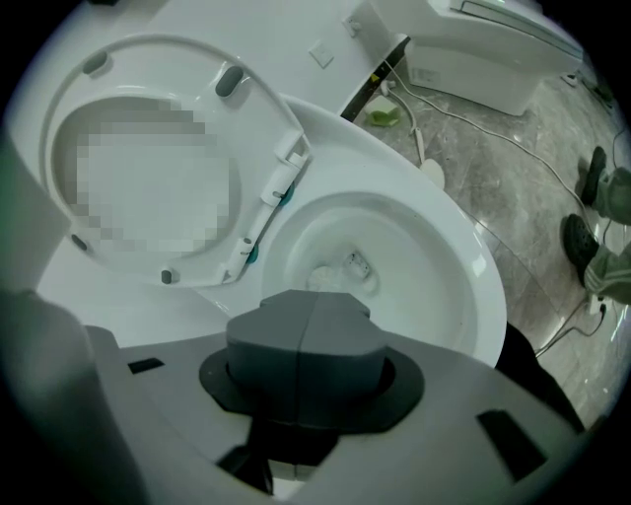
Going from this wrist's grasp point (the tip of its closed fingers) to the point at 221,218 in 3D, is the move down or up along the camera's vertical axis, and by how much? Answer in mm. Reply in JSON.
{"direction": "up", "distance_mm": 101}

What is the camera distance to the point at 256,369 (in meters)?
0.049

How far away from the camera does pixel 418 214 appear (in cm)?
14.3

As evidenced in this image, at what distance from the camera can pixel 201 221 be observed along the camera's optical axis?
202mm

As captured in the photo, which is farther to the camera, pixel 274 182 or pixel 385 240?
pixel 385 240

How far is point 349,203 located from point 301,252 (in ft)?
0.489

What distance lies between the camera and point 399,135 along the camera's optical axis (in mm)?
490

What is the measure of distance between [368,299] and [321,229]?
21.3 centimetres

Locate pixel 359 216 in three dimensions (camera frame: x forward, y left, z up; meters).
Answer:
(0.255, -0.078, 0.061)

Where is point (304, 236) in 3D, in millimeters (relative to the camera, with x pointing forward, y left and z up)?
(307, 24, 31)

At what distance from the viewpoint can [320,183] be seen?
0.213m

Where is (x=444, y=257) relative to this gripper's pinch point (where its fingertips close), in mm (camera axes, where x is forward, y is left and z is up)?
(44, -167, 44)

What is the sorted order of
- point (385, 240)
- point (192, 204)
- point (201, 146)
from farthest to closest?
1. point (385, 240)
2. point (192, 204)
3. point (201, 146)

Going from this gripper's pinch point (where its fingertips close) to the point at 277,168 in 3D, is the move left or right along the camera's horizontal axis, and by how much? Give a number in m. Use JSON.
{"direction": "left", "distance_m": 0.049}

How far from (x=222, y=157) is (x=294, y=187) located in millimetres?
119

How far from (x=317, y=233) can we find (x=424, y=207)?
7.91 inches

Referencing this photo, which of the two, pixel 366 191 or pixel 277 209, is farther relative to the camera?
pixel 277 209

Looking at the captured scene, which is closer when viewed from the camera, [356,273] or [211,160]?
[211,160]

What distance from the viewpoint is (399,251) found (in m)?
0.247

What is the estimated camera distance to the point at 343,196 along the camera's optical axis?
21.0 centimetres

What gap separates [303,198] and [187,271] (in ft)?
0.844

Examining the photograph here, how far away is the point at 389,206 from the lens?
0.628ft

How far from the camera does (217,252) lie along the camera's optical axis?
9.64 inches

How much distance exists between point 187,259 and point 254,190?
0.175 meters

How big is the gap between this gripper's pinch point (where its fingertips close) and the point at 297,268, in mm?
237

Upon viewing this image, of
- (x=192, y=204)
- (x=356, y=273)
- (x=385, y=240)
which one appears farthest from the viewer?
(x=356, y=273)

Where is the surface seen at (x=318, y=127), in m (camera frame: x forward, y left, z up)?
(0.174, -0.005, 0.174)
